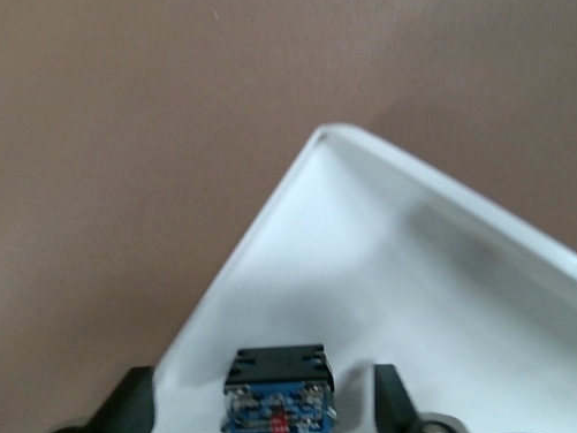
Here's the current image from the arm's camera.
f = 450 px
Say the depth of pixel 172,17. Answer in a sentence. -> In camera coordinates, pixel 172,17 has a depth of 22.7 centimeters.
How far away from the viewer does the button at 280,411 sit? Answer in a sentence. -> From the viewpoint of this photo, the button at 280,411 is 15.0 centimeters away.
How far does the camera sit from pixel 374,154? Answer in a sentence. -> The camera sees pixel 374,154 at a depth of 21.6 centimeters.
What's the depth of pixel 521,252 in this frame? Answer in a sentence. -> From the lens, pixel 521,252 is about 21.2 centimeters away.
